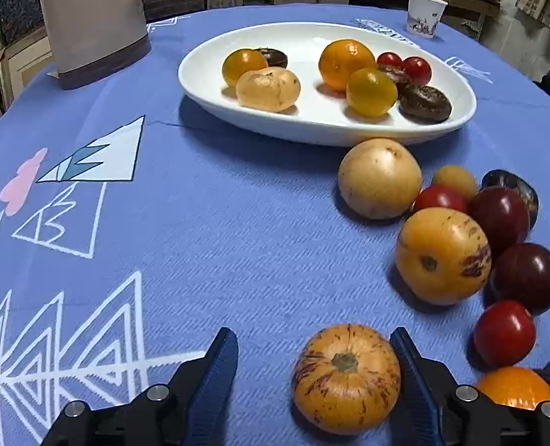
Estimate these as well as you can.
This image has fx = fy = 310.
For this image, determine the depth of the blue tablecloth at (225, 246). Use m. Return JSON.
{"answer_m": 0.155}
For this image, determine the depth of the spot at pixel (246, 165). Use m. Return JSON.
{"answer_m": 0.194}
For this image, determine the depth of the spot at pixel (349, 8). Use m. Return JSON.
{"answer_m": 0.543}
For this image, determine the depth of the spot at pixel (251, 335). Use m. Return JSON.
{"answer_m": 0.124}
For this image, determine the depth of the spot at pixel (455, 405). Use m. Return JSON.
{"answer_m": 0.060}
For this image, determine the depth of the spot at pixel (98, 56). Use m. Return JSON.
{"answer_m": 0.325}
